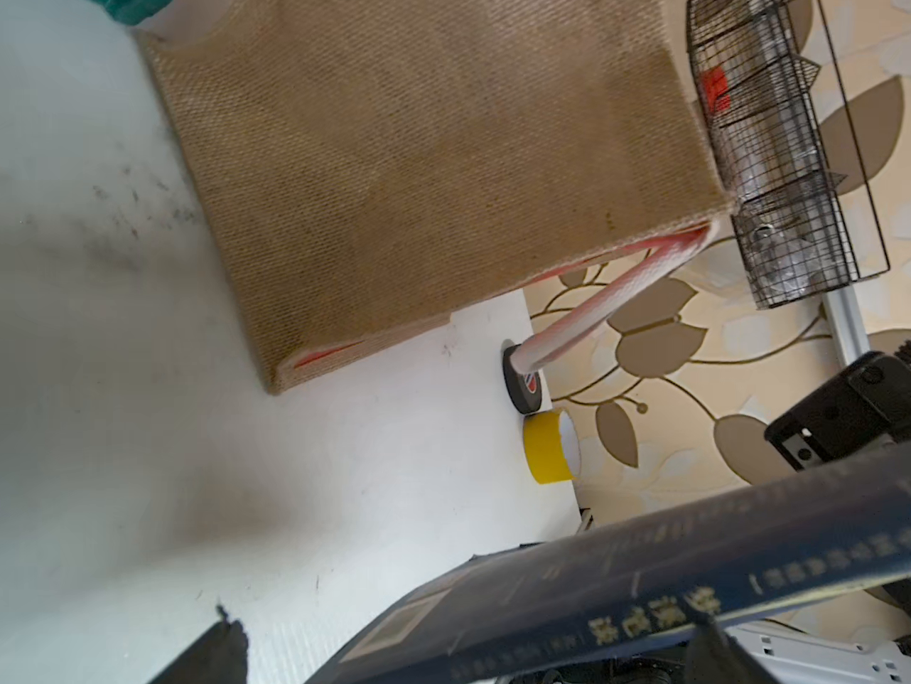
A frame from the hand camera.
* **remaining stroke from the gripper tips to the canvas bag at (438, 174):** 19.7 centimeters.
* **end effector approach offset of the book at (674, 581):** 0.6 centimeters.
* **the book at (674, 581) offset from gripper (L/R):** Right by 4.1 centimeters.
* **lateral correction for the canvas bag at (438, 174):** Left.
